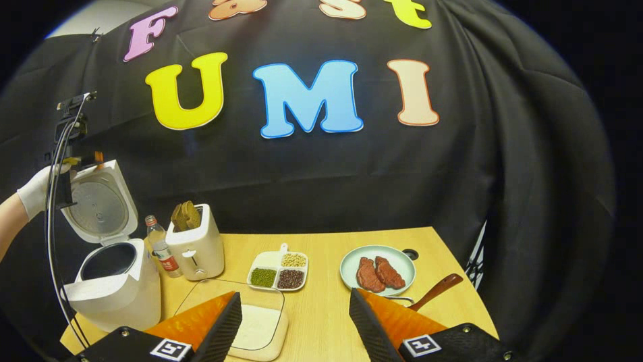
Straight-line distance, the counter at 326,361 to the spot at pixel 331,114?
a) 50 cm b) 75 cm
=> b) 75 cm
the depth at the spot at pixel 338,145?
a) 138 cm b) 73 cm
=> b) 73 cm
How far apart are the spot at pixel 338,145 and the spot at pixel 315,48 in real space, point to point?
a) 40 cm b) 83 cm
=> a) 40 cm
